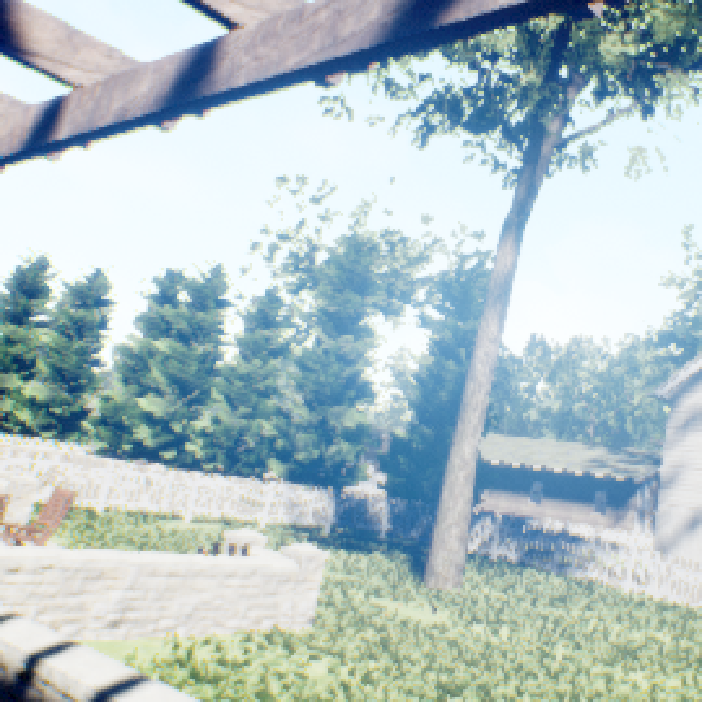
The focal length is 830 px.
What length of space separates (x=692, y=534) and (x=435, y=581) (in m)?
10.1

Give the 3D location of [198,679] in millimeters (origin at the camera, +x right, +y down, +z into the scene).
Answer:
(-1310, 3043, 8391)

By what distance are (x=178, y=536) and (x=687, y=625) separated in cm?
1177

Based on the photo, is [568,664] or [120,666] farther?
[568,664]

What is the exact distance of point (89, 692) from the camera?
16.0ft

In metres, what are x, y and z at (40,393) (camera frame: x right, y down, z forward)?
(-17.85, 2.36, 54.86)

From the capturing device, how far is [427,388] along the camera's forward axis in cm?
3526

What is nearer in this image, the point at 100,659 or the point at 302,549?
the point at 100,659

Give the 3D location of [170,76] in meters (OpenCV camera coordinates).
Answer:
(-0.44, -0.71, 2.22)

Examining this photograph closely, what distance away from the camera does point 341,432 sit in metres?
40.0

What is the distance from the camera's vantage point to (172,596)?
10282mm

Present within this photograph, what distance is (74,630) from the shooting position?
377 inches

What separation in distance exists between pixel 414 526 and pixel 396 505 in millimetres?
1059

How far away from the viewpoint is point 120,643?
9.69 meters

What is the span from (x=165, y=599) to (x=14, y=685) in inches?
188

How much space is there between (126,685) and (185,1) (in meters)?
3.87

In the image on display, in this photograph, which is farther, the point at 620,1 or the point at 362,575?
the point at 362,575

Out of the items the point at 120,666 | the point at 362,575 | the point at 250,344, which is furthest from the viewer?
the point at 250,344

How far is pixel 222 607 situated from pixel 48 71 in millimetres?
9042

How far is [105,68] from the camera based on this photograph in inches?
104

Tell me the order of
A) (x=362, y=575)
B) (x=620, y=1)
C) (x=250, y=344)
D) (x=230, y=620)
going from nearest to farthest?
(x=620, y=1), (x=230, y=620), (x=362, y=575), (x=250, y=344)

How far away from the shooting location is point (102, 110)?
97.0 inches

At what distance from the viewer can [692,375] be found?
24.4m
